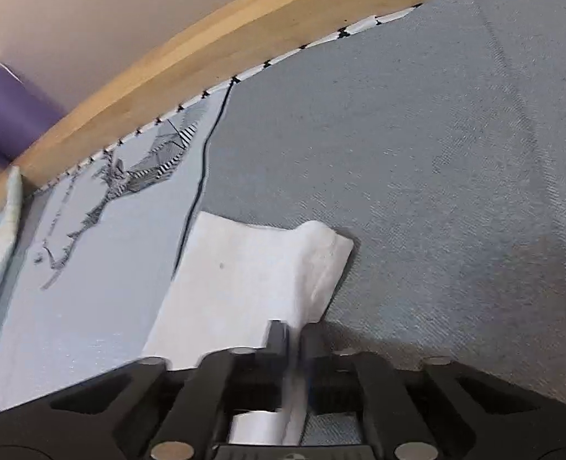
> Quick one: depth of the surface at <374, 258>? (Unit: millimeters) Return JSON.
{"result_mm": 177}
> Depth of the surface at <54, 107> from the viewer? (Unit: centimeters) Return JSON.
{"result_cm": 93.4}
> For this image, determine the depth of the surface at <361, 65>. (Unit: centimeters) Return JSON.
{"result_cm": 25.5}
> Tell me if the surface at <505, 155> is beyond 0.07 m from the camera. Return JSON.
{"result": true}
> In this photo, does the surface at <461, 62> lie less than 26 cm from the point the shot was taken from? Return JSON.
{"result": true}
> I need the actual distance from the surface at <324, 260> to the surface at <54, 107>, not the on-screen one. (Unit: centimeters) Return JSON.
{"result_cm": 102.7}
